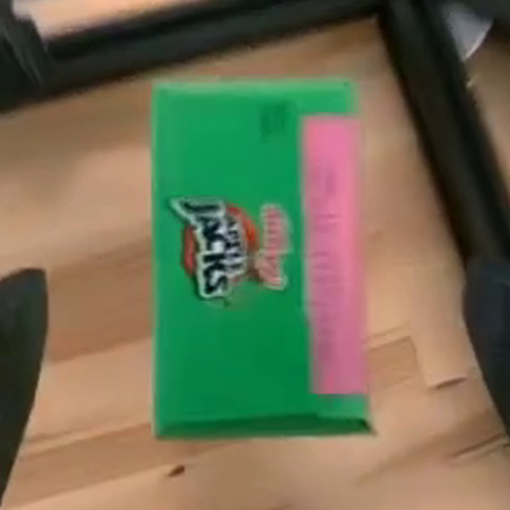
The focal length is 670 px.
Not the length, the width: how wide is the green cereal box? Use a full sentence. The breadth of the green cereal box is about 3.9 centimetres.
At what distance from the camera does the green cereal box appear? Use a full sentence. From the lens, the green cereal box is about 13.2 centimetres away.
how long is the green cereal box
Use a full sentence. Lengthwise, the green cereal box comes in at around 6.7 centimetres.
